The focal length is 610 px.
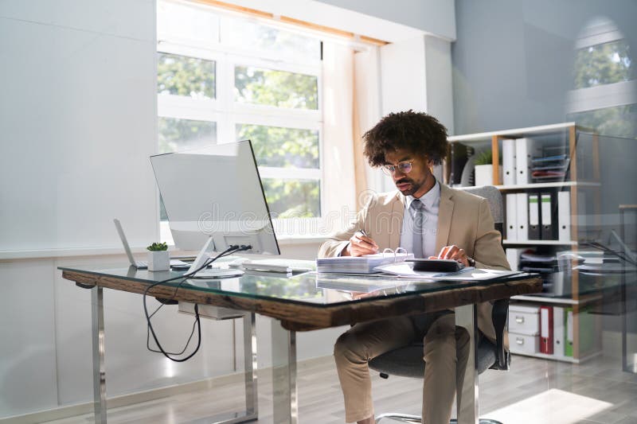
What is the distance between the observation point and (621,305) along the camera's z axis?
103 inches

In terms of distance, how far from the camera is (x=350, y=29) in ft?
13.8

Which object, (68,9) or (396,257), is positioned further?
(68,9)

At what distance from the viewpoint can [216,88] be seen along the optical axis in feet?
12.9

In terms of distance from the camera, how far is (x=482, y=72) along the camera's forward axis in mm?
4418

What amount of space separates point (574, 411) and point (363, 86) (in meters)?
2.76

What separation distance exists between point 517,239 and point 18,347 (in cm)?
292

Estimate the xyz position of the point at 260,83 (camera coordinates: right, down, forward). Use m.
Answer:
(-0.40, -0.88, 4.17)

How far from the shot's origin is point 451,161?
4.26m

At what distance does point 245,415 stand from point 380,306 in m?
1.76

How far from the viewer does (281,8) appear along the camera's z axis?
378cm

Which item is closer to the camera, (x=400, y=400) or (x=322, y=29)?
(x=400, y=400)

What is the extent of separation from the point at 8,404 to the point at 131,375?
574mm

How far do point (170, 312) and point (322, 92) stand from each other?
80.0 inches

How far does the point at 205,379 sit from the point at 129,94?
160 centimetres

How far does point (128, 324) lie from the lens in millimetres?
3127

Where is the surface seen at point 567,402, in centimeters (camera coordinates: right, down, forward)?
(120, 92, 294)

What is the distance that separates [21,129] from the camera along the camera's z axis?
2836 millimetres

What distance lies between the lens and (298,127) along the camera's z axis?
4.34m

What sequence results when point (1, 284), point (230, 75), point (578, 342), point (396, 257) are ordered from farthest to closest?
point (230, 75), point (578, 342), point (1, 284), point (396, 257)

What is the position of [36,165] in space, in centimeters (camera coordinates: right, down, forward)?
(-133, -22, 287)

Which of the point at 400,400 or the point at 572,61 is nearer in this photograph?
the point at 400,400

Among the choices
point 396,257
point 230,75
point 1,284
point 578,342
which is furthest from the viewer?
point 230,75
